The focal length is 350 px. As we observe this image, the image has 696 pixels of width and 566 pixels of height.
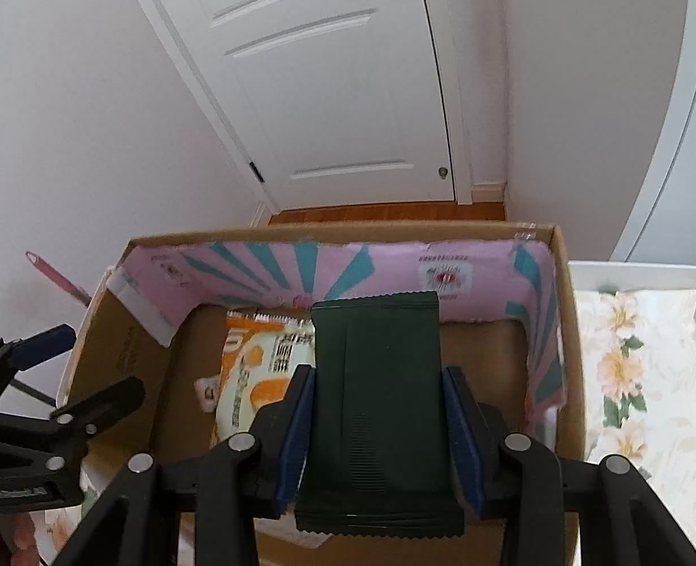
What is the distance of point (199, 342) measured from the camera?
294mm

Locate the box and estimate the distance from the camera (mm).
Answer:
(569,354), 115 mm

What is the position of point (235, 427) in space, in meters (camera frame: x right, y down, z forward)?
(-0.071, 0.089, 0.195)

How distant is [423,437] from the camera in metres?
0.100

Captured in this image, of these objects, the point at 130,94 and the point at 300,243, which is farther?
the point at 130,94

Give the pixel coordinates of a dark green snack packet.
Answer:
(376, 400)

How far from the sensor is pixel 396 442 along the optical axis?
0.326 feet

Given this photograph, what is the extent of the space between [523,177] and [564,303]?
72.0cm

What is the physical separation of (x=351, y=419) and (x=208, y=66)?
3.926 feet

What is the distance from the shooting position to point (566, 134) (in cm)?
33.3

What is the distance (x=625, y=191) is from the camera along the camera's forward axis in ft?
0.617

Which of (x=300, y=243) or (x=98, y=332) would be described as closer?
(x=300, y=243)

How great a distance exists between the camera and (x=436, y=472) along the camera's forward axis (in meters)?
0.092

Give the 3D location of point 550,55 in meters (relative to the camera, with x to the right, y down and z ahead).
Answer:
(0.258, -0.303, 0.327)

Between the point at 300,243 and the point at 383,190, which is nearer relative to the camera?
the point at 300,243

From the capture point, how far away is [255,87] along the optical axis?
0.980 meters

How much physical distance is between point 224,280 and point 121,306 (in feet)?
0.315

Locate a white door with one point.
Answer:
(318, 70)

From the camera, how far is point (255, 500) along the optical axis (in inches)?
2.45

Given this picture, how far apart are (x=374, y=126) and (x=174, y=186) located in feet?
2.236
